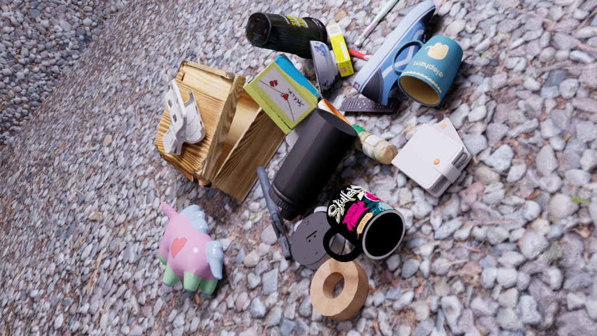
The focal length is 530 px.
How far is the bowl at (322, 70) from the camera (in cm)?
111.5
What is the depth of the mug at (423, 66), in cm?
90.6
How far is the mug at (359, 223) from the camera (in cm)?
81.6
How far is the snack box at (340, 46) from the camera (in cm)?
114.7
